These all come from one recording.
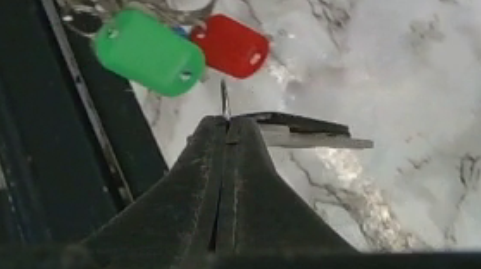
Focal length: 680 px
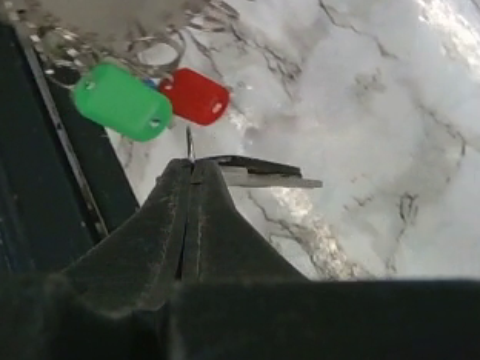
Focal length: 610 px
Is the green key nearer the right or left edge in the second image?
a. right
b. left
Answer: b.
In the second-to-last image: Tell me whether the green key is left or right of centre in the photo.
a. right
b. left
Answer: b.
